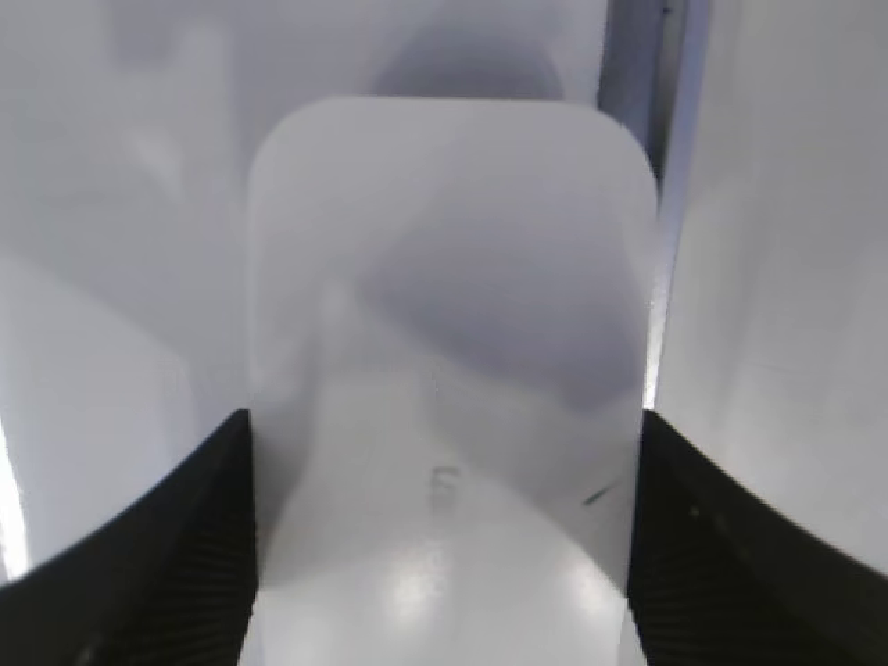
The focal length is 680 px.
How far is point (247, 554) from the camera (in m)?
0.102
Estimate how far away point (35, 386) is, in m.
0.144
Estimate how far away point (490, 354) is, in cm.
10.5
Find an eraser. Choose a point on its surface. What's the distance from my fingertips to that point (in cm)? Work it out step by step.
Where the fingertips would meet: pixel (440, 450), depth: about 12.1 cm
Eraser: pixel (451, 361), depth: about 10.5 cm
Ahead = object depth - fingertip depth = 10.5 - 12.1 = -1.6 cm
Right of the fingertips: about 0.2 cm
Down from the fingertips: about -1.7 cm
Distance = sqrt(ahead^2 + right^2 + down^2) = sqrt((-1.6)^2 + 0.2^2 + (-1.7)^2) = 2.3 cm
